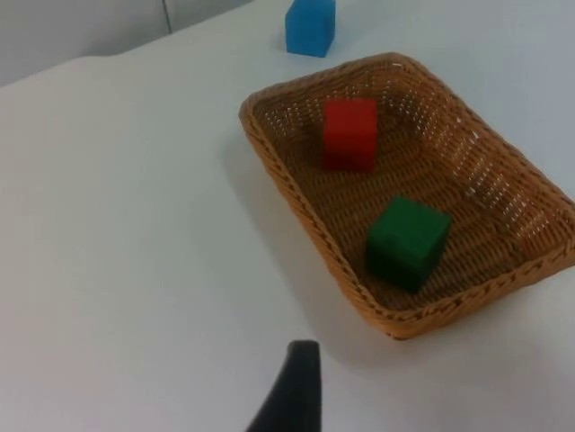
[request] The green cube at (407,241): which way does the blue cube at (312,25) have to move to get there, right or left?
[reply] right
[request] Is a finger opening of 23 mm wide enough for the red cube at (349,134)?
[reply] nope
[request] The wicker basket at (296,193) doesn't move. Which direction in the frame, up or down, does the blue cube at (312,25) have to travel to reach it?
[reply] down
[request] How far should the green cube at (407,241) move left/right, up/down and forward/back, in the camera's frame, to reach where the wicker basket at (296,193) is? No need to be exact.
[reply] left by 84 mm, then up by 39 mm, then forward by 38 mm
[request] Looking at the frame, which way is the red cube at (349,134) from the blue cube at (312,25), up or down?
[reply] down
